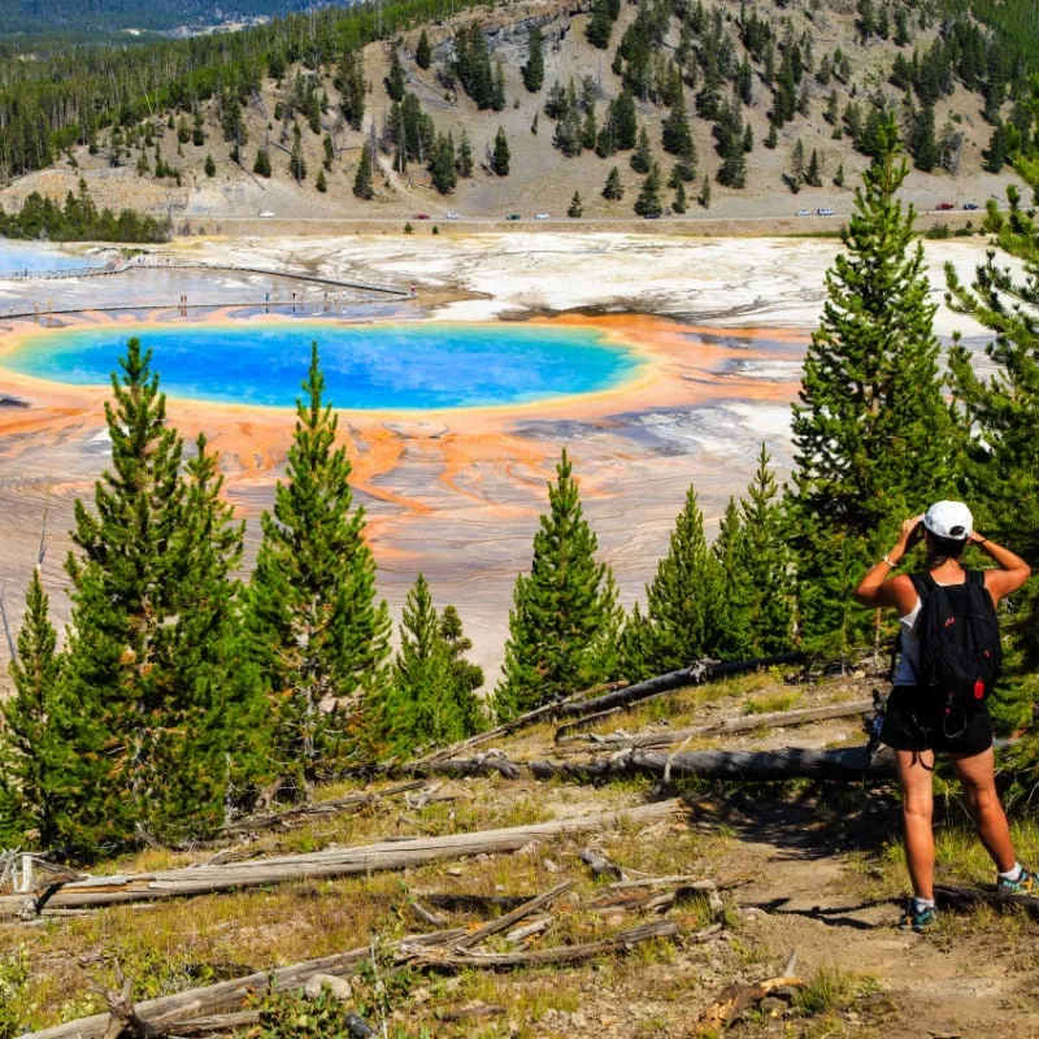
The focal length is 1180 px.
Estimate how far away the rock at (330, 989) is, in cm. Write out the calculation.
Endpoints: (303, 986), (352, 991)
True span: about 33.8 cm
Apparent span = sqrt((352 - 303)^2 + (991 - 986)^2) = 49 px
Distance = focal length * true span / apparent span = 1180 * 33.8 / 49 = 814.0 cm
